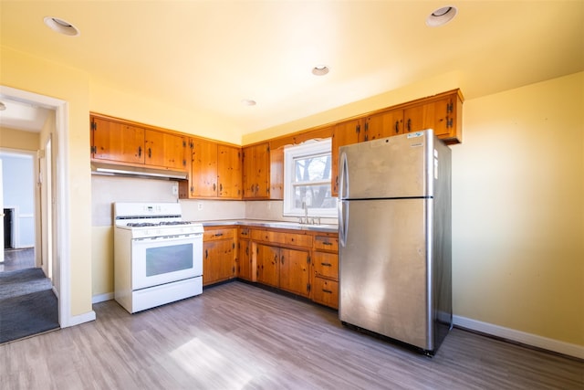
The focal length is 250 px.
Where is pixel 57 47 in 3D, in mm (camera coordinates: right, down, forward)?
(-2014, -1272, 2160)

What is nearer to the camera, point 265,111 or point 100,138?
point 100,138

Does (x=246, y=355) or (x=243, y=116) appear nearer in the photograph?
(x=246, y=355)

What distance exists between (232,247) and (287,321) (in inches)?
65.2

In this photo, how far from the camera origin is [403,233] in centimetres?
208

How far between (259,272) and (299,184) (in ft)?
4.92

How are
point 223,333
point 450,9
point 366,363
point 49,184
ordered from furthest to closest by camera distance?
point 49,184 > point 223,333 > point 366,363 > point 450,9

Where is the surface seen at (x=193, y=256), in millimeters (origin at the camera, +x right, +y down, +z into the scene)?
(-1286, 802, 3293)

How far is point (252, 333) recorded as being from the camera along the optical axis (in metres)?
2.37

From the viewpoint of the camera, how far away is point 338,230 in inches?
107

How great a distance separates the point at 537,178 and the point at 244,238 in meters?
3.50

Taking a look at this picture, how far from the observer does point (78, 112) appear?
2566 mm

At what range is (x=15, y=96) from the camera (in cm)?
223

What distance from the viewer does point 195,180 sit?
3.78m

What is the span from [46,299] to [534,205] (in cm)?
557

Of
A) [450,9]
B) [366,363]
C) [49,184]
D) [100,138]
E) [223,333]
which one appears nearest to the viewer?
[450,9]

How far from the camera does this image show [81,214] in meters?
2.57

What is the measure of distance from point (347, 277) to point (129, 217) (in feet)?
9.32

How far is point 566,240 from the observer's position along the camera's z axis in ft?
7.11

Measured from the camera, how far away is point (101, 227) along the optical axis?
3.15 m

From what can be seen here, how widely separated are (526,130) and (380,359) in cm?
245

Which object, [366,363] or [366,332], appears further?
[366,332]

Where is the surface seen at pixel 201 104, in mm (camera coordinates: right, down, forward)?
(-1241, -1235, 3432)
